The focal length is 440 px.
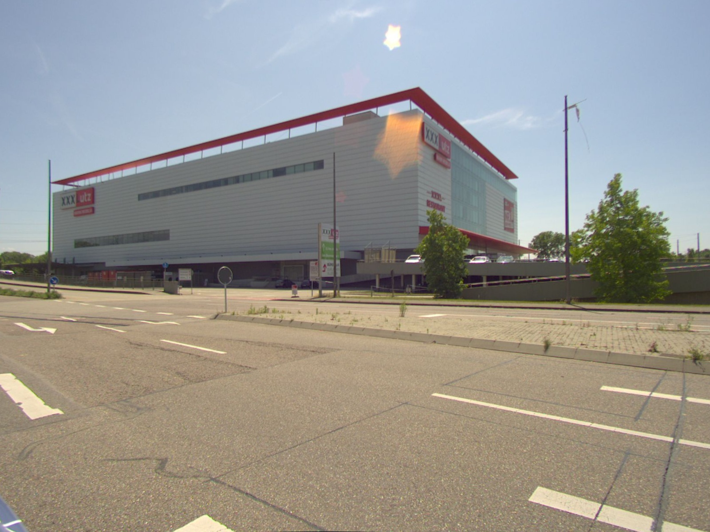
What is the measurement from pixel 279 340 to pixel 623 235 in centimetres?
2395

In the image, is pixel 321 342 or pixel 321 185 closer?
pixel 321 342

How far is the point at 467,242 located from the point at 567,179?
9000 mm

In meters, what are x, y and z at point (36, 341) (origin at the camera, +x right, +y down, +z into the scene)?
(-9.03, 2.07, 12.01)

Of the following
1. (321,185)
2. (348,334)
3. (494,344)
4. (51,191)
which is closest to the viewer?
(494,344)

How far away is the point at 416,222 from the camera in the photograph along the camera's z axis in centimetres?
6950

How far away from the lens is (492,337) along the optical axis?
10561mm

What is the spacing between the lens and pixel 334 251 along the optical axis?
122ft

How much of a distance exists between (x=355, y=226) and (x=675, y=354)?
67.7 m

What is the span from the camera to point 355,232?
74.9m

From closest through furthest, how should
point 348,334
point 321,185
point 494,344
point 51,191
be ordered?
point 494,344 < point 348,334 < point 51,191 < point 321,185

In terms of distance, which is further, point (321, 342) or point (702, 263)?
point (702, 263)

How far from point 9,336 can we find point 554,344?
591 inches

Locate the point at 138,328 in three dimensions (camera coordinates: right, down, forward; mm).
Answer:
(-7986, 2242, 15828)

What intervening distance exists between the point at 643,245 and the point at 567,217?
4999mm

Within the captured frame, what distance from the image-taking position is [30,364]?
8.08 metres

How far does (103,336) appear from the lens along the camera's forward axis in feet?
42.5

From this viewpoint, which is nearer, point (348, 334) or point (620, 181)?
point (348, 334)

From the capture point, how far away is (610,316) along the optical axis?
71.7 feet

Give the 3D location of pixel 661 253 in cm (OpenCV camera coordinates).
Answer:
(1754, -70, 2661)

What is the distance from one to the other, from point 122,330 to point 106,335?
178 centimetres

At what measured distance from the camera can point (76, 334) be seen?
13.7 metres

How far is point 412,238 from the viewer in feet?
228
